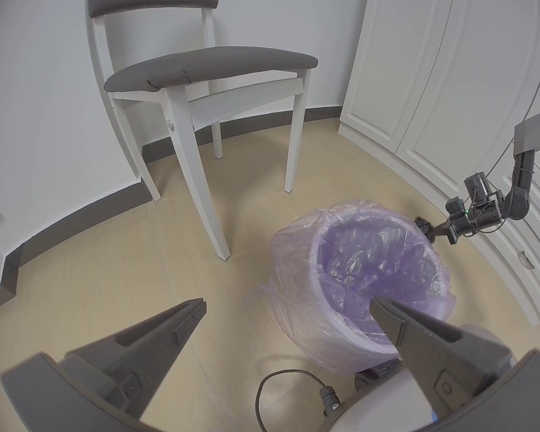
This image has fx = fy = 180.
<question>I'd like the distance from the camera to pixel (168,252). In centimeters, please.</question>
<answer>Approx. 48.2 cm.</answer>
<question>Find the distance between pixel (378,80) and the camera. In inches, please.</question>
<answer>Approx. 24.5 in.</answer>
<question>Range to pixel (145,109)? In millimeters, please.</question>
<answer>Approx. 593 mm.</answer>
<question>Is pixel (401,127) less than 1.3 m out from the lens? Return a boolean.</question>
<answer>True</answer>
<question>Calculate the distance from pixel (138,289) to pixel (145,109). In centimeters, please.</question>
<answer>Approx. 68.2 cm.</answer>
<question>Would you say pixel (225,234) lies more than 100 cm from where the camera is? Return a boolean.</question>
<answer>False</answer>
